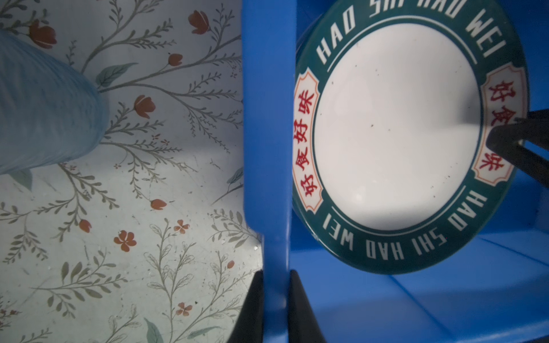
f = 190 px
The surface at (116, 135) or the surface at (47, 140), which one's closer? Answer in a sentence. -> The closer one is the surface at (47, 140).
The surface at (196, 263) or the surface at (488, 321), which one's closer? Answer in a sentence. -> The closer one is the surface at (488, 321).
please estimate depth for the surface at (178, 118)
Answer in meters. A rough figure will do. Answer in a sentence. -> The camera is 0.16 m from the surface at (178, 118).
Can you measure the surface at (178, 118) to the surface at (196, 263)? Answer in meters. A rough figure will do. Tell me briefly. -> About 0.12 m apart.
